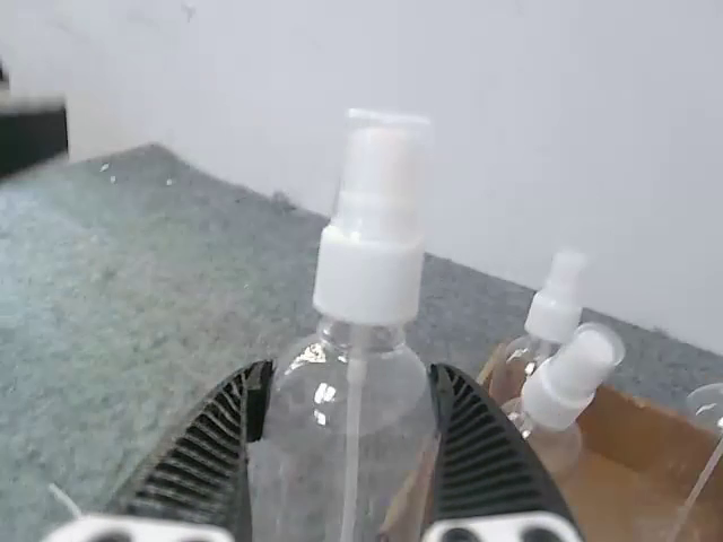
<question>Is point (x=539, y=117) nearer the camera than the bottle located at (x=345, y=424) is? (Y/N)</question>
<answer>N</answer>
